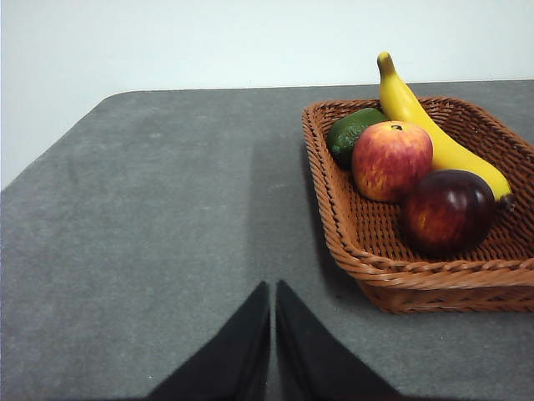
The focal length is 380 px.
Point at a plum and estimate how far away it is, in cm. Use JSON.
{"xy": [446, 210], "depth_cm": 26.1}
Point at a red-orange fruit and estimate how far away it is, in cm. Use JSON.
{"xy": [391, 159], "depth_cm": 31.9}
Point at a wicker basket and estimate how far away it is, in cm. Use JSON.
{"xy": [391, 275], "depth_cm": 20.7}
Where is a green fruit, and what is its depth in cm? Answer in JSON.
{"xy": [352, 130], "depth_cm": 38.2}
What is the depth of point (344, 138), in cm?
38.2
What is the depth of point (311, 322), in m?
0.09
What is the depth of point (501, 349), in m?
0.23
